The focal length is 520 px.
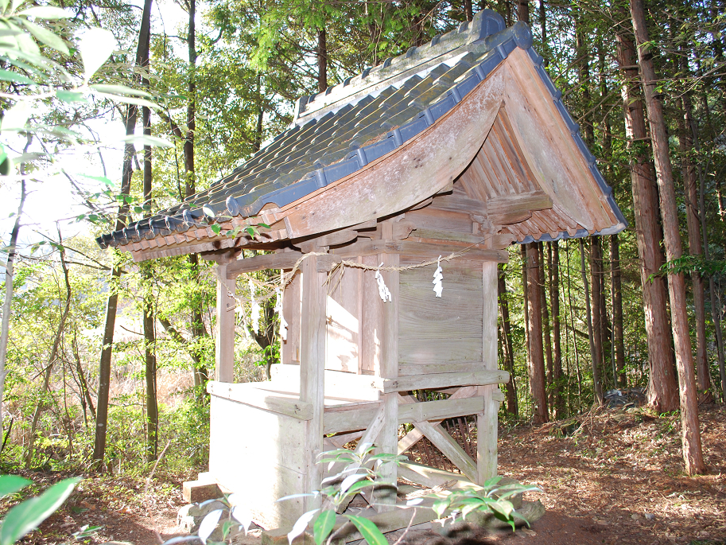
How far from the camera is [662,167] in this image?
614cm

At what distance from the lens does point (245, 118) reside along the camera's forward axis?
1232 cm

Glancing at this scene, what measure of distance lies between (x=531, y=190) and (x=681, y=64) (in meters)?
6.78

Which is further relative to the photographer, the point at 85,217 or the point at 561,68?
the point at 561,68

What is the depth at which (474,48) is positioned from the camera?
164 inches

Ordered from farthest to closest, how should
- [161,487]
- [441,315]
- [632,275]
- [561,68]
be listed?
1. [632,275]
2. [561,68]
3. [161,487]
4. [441,315]

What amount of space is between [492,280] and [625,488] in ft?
11.7

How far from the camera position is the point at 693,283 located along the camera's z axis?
10.1m

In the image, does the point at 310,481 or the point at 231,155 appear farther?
the point at 231,155

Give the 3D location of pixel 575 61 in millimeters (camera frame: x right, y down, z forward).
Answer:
(3232, -3207, 7844)

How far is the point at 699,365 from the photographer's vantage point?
33.2ft

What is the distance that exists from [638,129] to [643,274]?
2.53 m

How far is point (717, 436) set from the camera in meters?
7.55

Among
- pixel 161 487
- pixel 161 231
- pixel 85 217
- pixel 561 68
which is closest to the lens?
pixel 85 217

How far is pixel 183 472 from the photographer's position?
25.1 ft

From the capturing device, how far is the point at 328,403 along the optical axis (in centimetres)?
403

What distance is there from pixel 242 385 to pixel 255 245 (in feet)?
4.56

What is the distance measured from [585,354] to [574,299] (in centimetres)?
198

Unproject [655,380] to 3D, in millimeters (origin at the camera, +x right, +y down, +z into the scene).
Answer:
(4925, 1820, 8642)

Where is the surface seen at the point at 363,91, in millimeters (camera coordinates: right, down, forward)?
(1, -1839, 5275)

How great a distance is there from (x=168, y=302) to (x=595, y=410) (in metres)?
8.15

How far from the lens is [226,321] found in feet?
18.0

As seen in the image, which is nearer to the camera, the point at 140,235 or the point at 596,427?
the point at 140,235
